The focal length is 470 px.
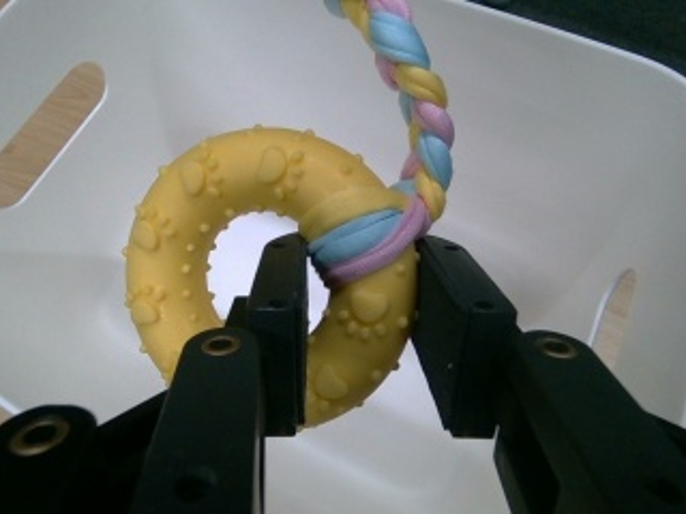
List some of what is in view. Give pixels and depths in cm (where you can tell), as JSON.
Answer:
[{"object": "white bin", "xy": [556, 138], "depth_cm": 19.6}, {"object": "yellow ring toy", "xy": [219, 221]}, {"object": "braided pastel rope", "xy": [406, 73]}]

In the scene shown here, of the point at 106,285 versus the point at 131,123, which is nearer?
the point at 131,123

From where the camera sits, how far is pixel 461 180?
0.25 m

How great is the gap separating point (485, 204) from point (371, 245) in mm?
175

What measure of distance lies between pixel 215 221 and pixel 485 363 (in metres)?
0.06

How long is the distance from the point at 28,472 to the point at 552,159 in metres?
0.21

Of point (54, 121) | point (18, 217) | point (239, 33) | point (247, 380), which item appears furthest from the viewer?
point (54, 121)

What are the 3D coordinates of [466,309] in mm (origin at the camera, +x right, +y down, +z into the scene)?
(20, 8, 75)

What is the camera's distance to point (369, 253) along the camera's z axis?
0.09 m

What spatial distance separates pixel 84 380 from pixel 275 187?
0.653 ft

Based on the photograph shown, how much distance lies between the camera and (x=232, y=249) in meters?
0.29

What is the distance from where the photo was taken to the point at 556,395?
61 mm

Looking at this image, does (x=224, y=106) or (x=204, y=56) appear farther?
(x=224, y=106)

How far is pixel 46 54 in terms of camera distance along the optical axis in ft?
0.63

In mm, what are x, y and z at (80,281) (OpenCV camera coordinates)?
(-151, 14, 261)

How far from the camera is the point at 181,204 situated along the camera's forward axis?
0.10 meters

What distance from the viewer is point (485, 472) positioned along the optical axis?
0.780ft

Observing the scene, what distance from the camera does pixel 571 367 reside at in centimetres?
6.7
